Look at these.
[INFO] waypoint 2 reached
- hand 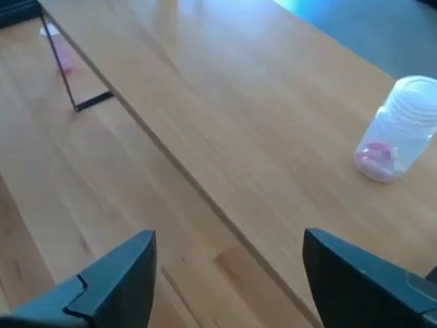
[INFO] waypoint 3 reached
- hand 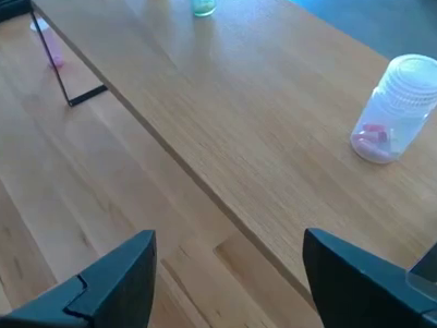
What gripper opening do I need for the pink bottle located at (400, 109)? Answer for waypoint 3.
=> 3.5 centimetres
